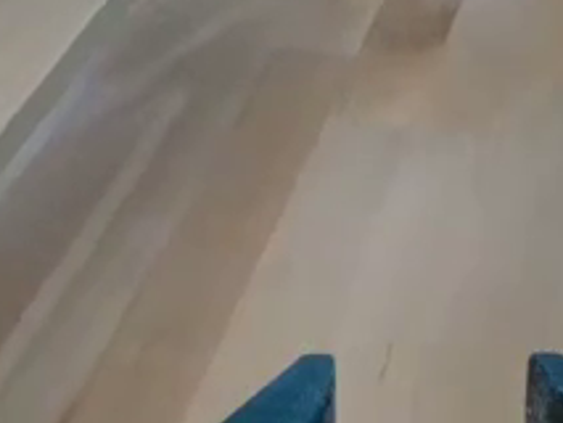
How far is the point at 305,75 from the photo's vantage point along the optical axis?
50.3 centimetres

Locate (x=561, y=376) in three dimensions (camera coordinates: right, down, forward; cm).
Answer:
(3.2, 1.9, 9.4)

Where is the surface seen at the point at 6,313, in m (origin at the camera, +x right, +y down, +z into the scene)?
(-0.128, 0.048, 0.410)

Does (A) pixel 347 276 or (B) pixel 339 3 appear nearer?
(A) pixel 347 276

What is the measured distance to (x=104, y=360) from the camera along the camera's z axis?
38.9cm

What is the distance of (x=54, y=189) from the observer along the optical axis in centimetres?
45.9

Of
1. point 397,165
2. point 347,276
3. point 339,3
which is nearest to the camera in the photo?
point 347,276

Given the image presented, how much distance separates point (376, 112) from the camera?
480 mm

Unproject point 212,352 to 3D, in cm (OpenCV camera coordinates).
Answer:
(-3.0, 6.4, 38.8)

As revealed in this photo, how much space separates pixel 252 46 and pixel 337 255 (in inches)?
6.51

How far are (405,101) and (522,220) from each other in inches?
4.04

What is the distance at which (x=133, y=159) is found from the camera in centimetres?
46.8

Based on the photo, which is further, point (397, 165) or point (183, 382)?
point (397, 165)

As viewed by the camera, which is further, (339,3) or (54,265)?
(339,3)

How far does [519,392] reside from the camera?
363 millimetres

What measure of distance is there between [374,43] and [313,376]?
440mm

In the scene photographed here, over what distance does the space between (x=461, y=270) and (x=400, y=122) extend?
10.4 centimetres

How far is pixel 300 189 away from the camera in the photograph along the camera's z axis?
44.7 cm

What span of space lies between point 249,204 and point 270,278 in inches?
1.91

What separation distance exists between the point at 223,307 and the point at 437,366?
10.3cm

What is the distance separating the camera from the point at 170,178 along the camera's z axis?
457mm

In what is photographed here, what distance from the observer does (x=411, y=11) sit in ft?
1.757

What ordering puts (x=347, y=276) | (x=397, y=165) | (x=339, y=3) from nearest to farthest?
(x=347, y=276), (x=397, y=165), (x=339, y=3)
